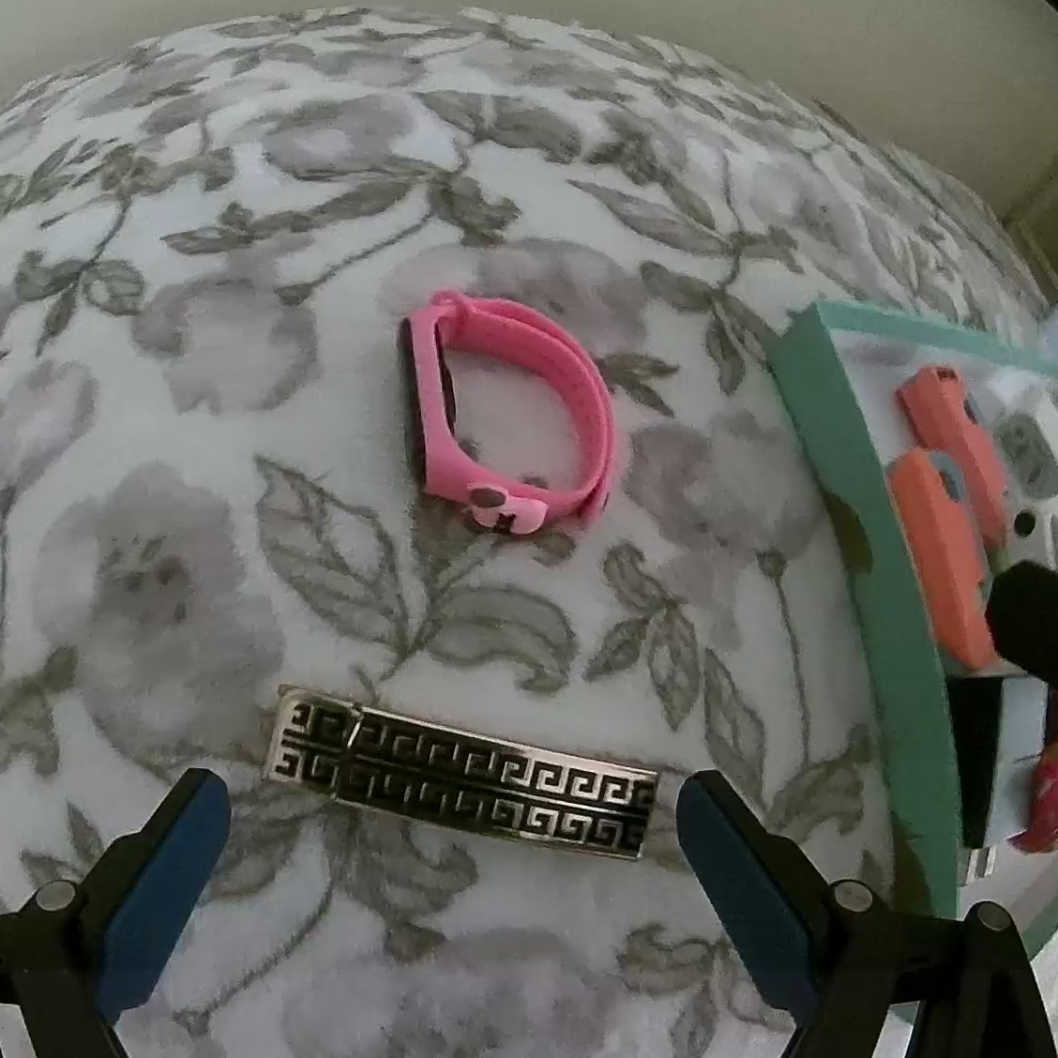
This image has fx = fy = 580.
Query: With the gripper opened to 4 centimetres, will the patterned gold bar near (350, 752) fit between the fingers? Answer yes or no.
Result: Yes.
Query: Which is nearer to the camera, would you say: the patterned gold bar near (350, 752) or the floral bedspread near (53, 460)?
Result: patterned gold bar
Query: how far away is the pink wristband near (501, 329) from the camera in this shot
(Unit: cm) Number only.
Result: 13.3
